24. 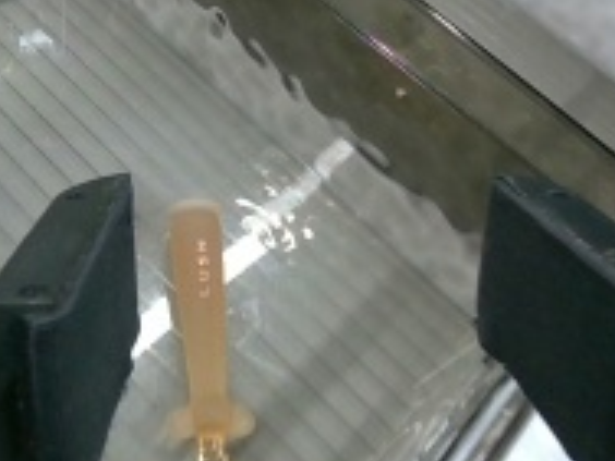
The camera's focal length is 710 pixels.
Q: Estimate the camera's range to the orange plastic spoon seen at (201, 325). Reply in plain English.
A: The camera is 23.4 centimeters from the orange plastic spoon seen at (201, 325).
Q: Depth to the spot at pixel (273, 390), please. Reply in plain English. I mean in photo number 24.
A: Maybe 24.1 centimeters.
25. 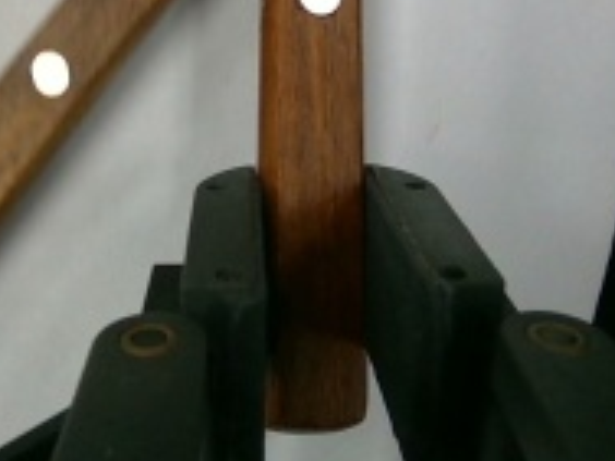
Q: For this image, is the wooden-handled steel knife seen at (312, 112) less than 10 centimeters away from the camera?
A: yep
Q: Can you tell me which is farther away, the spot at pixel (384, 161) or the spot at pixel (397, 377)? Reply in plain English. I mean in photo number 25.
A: The spot at pixel (384, 161) is more distant.
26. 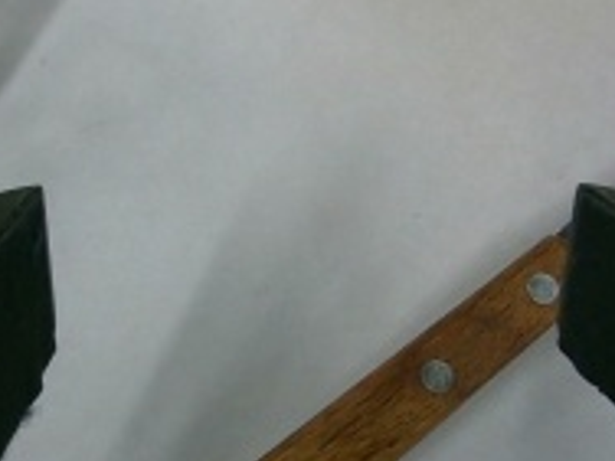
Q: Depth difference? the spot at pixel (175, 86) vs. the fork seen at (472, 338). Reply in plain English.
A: That's about 2.2 centimeters.
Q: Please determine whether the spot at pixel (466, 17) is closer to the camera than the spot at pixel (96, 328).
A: nope
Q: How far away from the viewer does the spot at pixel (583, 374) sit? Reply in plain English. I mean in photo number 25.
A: Roughly 6.5 centimeters.
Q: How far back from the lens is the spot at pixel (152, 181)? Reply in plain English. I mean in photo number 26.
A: Maybe 15.4 centimeters.
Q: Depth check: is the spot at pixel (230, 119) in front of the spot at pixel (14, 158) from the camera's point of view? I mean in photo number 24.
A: nope
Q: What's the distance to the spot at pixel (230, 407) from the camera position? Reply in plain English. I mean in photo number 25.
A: Estimated at 7.1 centimeters.
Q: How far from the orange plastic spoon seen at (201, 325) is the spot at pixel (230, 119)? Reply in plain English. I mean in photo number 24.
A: About 9.8 centimeters, straight-line.
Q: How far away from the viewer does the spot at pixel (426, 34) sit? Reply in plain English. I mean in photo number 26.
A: Roughly 16.8 centimeters.
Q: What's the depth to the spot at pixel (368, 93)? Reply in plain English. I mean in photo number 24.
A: Approximately 24.8 centimeters.
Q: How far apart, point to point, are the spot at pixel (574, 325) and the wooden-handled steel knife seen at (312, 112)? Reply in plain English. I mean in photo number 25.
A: Roughly 3.7 centimeters in a straight line.
